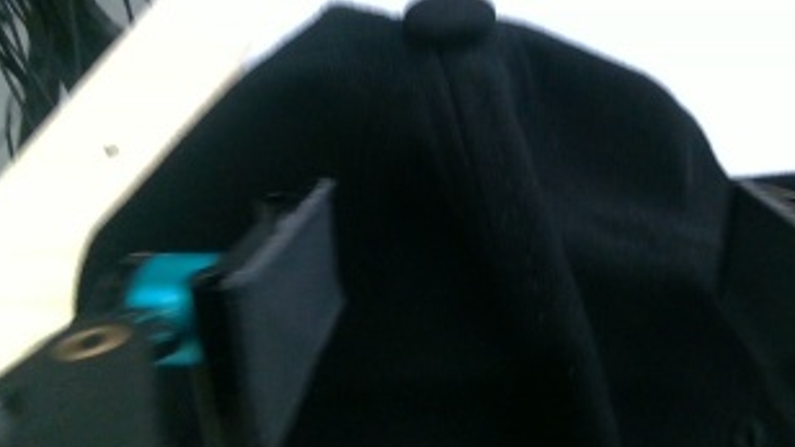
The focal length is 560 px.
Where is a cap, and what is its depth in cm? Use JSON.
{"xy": [460, 127], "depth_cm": 9.1}
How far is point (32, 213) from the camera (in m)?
0.237
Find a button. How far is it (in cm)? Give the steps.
Pixel: (450, 19)
Endpoints: (403, 19), (494, 19)
Span in pixels = 494 - 403 = 91 px
Actual span ~ 1.6 cm
Distance = focal length * actual span / span in pixels = 560 * 1.6 / 91 = 9.8 cm
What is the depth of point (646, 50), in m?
0.320
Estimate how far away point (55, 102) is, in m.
0.923
